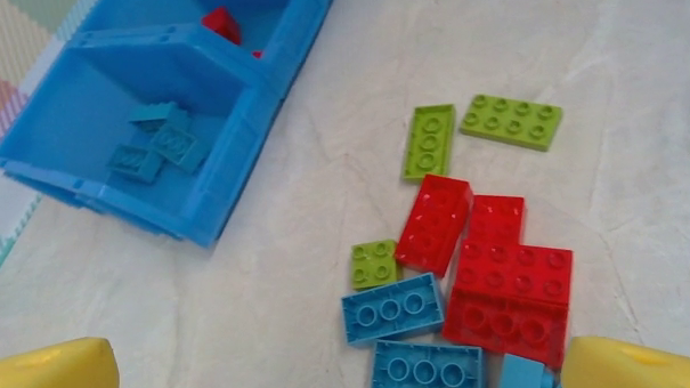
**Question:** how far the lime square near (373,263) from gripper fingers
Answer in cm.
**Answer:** 21.3 centimeters

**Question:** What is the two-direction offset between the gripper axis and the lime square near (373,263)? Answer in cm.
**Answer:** right by 2.5 centimeters, down by 10.4 centimeters

